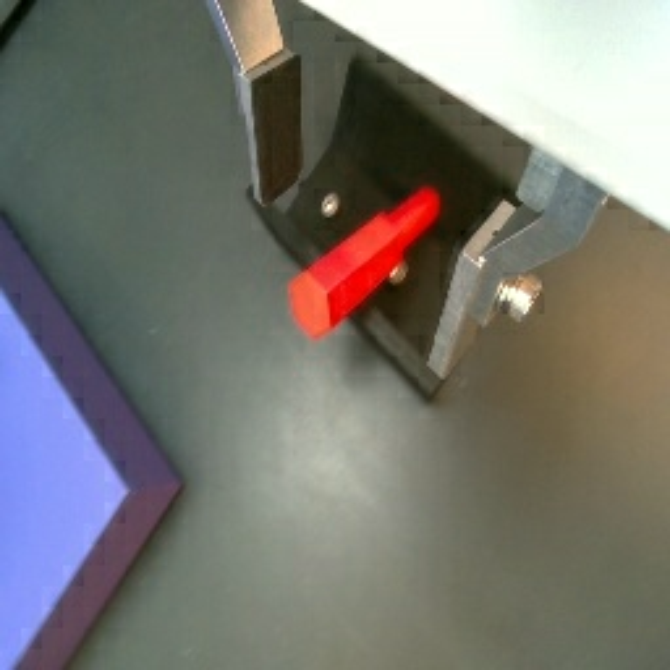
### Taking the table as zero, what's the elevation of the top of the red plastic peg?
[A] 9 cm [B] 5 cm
[A] 9 cm

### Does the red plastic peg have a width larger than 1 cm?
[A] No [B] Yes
[B] Yes

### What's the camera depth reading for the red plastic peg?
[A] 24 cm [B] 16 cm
[B] 16 cm

